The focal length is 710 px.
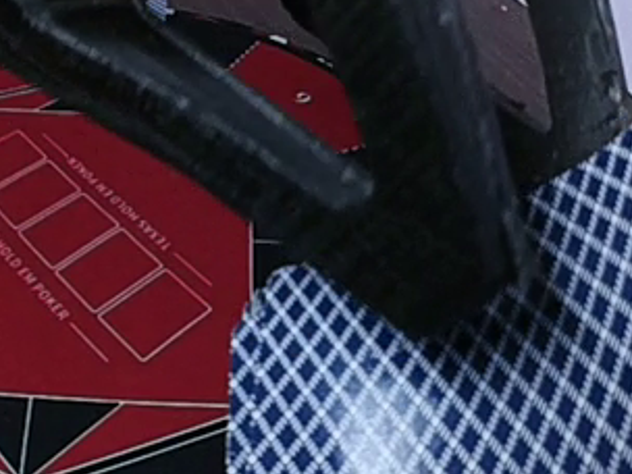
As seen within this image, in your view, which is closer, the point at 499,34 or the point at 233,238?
the point at 233,238

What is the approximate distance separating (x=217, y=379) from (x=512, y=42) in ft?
1.389

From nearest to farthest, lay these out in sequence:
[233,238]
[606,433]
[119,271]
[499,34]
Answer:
[606,433], [119,271], [233,238], [499,34]

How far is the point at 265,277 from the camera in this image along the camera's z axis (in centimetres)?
36.5

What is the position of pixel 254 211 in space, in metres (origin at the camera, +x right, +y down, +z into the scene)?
(-0.007, -0.003, 0.077)

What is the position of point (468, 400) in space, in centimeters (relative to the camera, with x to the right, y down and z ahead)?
(1.7, 1.8, 7.5)

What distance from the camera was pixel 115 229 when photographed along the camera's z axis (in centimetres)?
37.2

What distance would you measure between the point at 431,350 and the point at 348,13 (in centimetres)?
4.0

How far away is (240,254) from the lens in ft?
1.222

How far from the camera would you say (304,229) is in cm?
7.5

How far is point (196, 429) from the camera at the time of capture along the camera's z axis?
29.9 cm

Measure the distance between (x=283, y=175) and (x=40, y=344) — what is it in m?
0.281

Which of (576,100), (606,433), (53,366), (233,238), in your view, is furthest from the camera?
(233,238)

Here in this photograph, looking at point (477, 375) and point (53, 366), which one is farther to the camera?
point (53, 366)

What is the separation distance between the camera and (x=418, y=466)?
7.4cm

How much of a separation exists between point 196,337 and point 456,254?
280 mm

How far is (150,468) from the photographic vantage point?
0.284 m

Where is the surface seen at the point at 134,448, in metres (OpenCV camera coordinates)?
(-0.080, 0.089, 0.289)

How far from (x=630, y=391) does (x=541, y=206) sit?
25 mm

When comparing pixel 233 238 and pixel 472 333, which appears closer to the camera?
pixel 472 333

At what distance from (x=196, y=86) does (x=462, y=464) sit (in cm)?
5.1

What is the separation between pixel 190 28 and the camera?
0.520m

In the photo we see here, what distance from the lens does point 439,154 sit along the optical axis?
6.3cm
